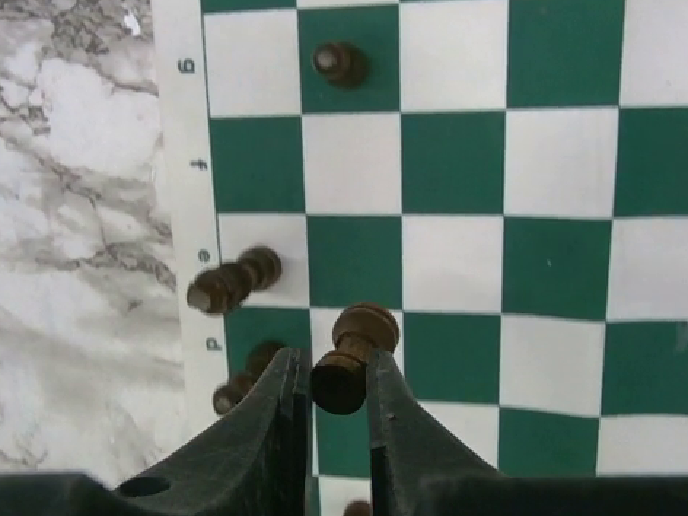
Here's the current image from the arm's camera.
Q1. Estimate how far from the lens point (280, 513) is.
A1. approx. 81 mm

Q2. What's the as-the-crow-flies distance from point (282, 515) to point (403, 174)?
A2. approx. 167 mm

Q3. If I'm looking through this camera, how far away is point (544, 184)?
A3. approx. 223 mm

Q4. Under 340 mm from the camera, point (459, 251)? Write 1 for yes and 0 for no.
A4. 1

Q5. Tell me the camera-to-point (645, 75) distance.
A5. approx. 209 mm

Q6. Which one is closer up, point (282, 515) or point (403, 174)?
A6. point (282, 515)

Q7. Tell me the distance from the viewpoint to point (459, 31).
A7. approx. 220 mm

